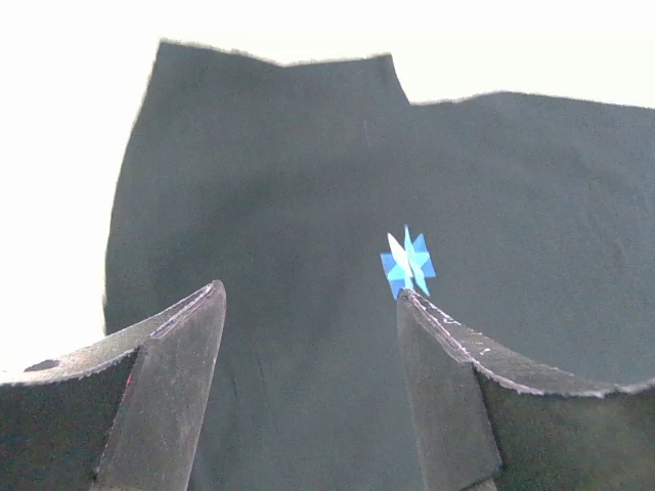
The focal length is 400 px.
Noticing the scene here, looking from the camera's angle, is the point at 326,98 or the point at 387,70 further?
the point at 387,70

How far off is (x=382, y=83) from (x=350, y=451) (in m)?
0.317

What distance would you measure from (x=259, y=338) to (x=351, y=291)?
0.085 m

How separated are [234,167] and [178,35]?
0.095m

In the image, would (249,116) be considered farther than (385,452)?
No

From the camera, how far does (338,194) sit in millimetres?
327

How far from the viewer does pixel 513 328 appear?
418 mm

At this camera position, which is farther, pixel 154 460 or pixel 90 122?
pixel 90 122

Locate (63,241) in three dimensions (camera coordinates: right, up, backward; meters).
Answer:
(-0.165, 0.004, -0.249)

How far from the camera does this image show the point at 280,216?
30.8 centimetres

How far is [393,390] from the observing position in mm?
359

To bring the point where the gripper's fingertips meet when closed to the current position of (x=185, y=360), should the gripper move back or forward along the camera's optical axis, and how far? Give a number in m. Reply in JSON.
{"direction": "back", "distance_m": 0.040}

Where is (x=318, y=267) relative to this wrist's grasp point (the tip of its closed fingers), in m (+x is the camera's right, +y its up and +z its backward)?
(0.000, 0.002, -0.173)

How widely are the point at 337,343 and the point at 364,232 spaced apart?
95 millimetres

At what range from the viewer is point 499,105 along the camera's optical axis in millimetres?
396

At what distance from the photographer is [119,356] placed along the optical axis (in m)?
0.080

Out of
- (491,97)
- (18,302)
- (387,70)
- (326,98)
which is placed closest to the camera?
(18,302)

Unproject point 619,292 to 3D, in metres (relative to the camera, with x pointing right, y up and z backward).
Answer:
(0.367, -0.055, -0.496)

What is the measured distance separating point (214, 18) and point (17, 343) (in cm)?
24.8

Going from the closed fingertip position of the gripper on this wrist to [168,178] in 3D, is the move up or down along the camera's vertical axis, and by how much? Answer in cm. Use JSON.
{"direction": "up", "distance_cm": 6.5}

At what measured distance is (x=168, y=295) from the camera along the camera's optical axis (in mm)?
276

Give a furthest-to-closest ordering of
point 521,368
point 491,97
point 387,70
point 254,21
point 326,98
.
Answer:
point 491,97, point 387,70, point 326,98, point 254,21, point 521,368

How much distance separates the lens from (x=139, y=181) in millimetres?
265

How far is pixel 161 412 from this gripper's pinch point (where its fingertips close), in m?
0.068

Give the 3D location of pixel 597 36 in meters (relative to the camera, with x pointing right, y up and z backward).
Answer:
(0.310, 0.242, -0.453)

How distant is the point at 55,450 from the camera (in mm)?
61

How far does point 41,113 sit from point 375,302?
0.273m
